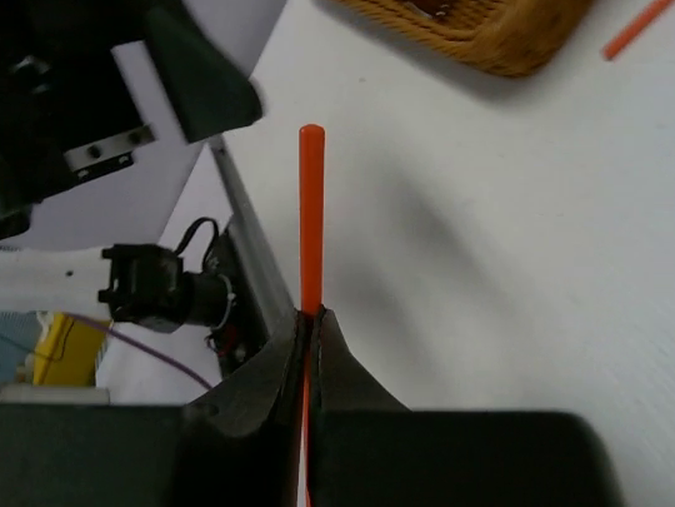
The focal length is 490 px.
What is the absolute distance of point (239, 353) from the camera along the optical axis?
21.70 inches

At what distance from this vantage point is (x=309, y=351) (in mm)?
113

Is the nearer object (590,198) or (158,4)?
(158,4)

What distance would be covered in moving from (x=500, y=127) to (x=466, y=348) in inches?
6.08

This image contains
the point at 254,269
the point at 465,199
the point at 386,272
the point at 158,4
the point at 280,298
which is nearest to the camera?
the point at 158,4

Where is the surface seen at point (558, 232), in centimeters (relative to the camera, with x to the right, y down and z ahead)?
(13.2, -1.3, 29.3)

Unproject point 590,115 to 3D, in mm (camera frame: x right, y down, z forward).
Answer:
(150, -82, 291)

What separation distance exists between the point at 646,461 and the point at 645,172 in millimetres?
147

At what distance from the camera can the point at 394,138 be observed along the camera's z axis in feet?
1.41

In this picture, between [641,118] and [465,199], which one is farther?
[465,199]

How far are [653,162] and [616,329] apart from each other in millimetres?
91

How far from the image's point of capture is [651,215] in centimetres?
25.4

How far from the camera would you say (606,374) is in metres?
0.26

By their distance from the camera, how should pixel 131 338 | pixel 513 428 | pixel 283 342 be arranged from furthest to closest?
pixel 131 338
pixel 283 342
pixel 513 428

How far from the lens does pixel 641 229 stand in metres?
0.26

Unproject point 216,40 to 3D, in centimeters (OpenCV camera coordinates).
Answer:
(-16.8, -29.6, 68.4)

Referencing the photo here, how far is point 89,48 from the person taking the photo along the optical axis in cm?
21.4

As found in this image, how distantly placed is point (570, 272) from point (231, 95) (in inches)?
8.32

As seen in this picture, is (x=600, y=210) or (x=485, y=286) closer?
(x=600, y=210)

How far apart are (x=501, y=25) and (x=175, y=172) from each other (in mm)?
633

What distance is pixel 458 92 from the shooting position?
0.38 meters

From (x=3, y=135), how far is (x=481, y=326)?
279mm

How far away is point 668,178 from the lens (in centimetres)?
25.2
